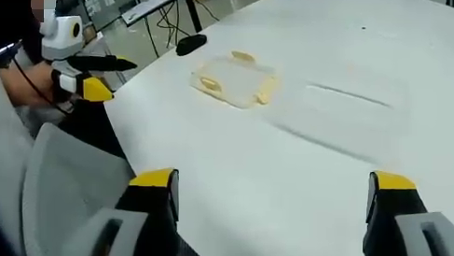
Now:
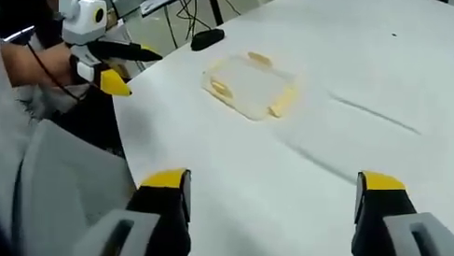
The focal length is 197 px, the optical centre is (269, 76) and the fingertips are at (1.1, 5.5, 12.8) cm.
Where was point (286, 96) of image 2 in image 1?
[270, 86]
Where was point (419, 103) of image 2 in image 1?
[393, 84]
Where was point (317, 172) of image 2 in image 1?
[304, 146]
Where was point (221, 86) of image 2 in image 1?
[211, 82]
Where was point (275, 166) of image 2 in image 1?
[266, 144]
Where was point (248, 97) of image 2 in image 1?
[235, 90]
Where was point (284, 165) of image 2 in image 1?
[275, 143]
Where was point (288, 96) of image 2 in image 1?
[272, 86]
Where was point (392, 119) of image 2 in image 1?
[371, 99]
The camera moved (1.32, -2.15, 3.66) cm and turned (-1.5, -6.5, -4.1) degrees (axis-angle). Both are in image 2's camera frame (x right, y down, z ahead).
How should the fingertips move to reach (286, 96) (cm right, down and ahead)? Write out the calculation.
In image 1: (270, 86)
Lens distortion: small
Without the rotation = (270, 86) rotated by (1.5, 6.5, 4.1) degrees = (292, 82)
Disparity in y = 82 - 96 = -14 px
Pixels from centre = 82 - 76 = 6 px
Depth = (focal length * move down - pixels from centre * move ahead) / disparity = (197 * (-2.15) - 6 * 3.66) / (-14) = (-423.55 - 21.96) / (-14) = -445.51 / (-14) = 31.8 cm
Right of the camera = (x - centre x) * depth / focal length = (286 - 269) * 31.8 / 197 = 2.7 cm
Down from the camera = (y - centre y) * depth / focal length = (96 - 76) * 31.8 / 197 = 3.2 cm
From the fingertips = (right, down, depth) - fingertips = (2.7, 3.2, 31.8) - (1.1, 5.5, 12.8) = (1.6, -2.3, 19.0) cm
Would closing now pinch that exact spot? no
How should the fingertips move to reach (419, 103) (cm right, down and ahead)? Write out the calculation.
In image 1: (393, 84)
Lens distortion: too large to triangulate
Depth: about 24.4 cm
Right of the camera: about 23.7 cm
Down from the camera: about 4.3 cm
From the fingertips = (right, down, depth) - fingertips = (23.7, 4.3, 24.4) - (1.1, 5.5, 12.8) = (22.6, -1.2, 11.6) cm
Would closing now pinch that exact spot? no
